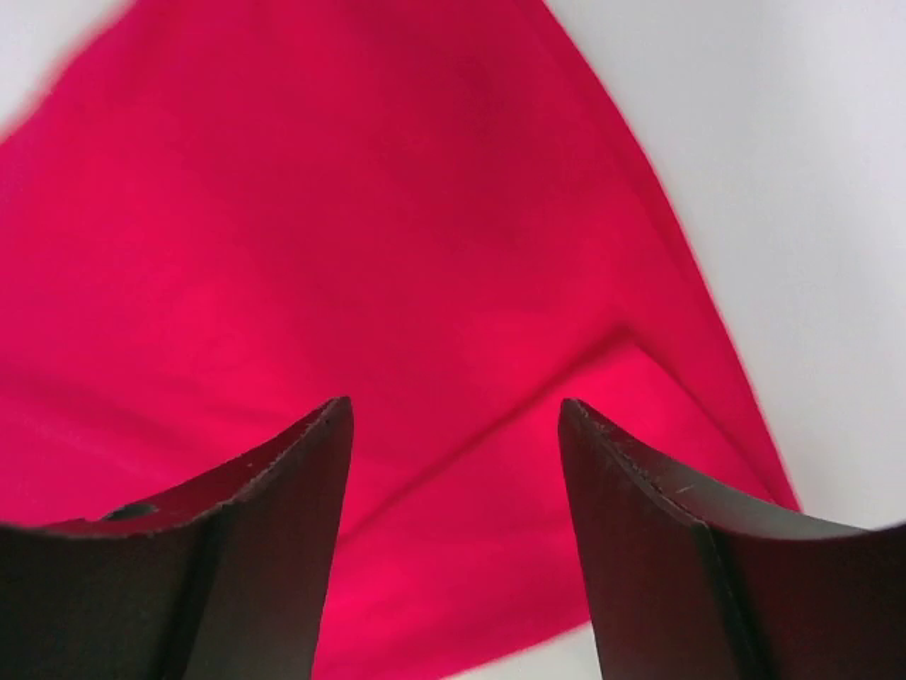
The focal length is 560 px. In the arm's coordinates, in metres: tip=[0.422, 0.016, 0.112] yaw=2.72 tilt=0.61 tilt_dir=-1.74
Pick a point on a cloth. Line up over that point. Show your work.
Cloth: at (278, 206)
Spot straight below the gripper: (496, 320)
Error right in the picture ≈ -0.097 m
Error up in the picture ≈ 0.047 m
Picture right, in the arm's axes = (cos(yaw), sin(yaw)) = (cos(2.72), sin(2.72)) = (-0.912, 0.409)
Picture up, in the arm's axes = (-sin(yaw), cos(yaw)) = (-0.409, -0.912)
Move = error right × picture right + error up × picture up = -0.097 × (-0.912, 0.409) + 0.047 × (-0.409, -0.912) = (0.069, -0.083) m
Goal = tip + move = (0.422, 0.016) + (0.069, -0.083) = (0.491, -0.067) m
Length of the move = √(0.069² + (-0.083)²) = 0.108 m
Already lined up (within 0.02 m)? 0.108 ≥ 0.02, so no
